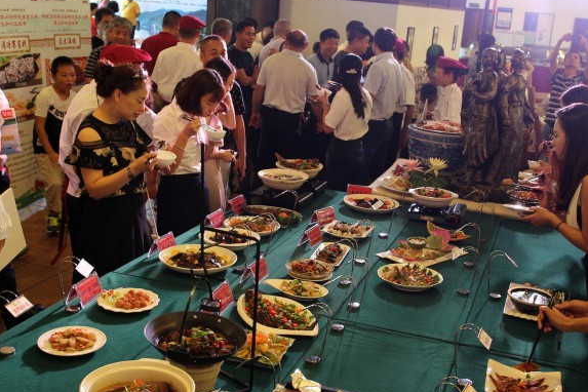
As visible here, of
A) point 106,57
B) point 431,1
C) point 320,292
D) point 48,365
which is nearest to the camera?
point 48,365

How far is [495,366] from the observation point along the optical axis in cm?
214

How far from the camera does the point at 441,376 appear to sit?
2147 mm

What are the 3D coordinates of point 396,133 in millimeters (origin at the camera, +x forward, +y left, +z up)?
(6472, -983, 590)

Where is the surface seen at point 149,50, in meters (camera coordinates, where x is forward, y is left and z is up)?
(5.72, 1.21, 1.21)

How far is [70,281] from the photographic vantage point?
453 centimetres

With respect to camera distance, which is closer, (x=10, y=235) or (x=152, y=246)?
(x=10, y=235)

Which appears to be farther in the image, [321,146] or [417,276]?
[321,146]

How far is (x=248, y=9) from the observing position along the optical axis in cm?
806

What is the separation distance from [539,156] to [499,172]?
1.85 m

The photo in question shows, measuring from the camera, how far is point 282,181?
4.06 metres

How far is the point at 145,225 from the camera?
3171 mm

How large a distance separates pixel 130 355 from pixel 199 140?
1537 mm

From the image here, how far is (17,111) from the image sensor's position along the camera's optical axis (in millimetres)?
5556

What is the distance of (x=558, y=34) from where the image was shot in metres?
18.0

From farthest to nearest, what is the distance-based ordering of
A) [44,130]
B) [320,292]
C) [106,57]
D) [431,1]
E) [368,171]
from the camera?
[431,1]
[368,171]
[44,130]
[106,57]
[320,292]

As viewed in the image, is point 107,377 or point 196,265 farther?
point 196,265

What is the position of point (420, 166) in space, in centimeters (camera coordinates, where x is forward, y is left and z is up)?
(476, -89, 20)

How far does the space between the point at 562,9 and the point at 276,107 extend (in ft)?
47.8

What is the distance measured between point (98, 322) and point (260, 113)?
388 centimetres

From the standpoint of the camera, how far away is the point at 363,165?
5.48 metres

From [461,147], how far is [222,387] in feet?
10.1

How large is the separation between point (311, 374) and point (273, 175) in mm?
2163
